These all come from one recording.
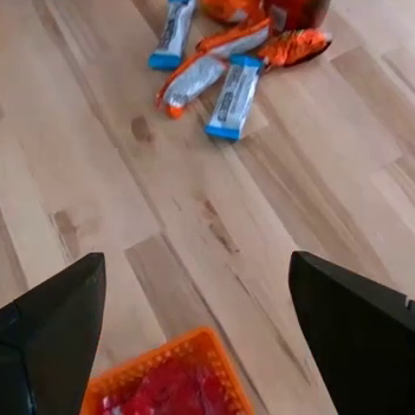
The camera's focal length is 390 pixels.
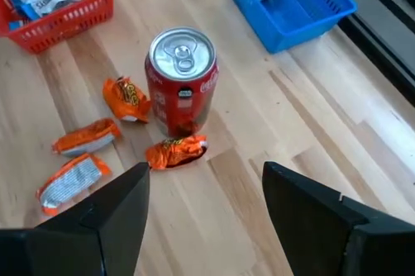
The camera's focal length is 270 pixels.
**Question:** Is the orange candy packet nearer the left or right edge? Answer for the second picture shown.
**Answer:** left

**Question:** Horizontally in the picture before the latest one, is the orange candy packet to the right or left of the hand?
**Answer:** right

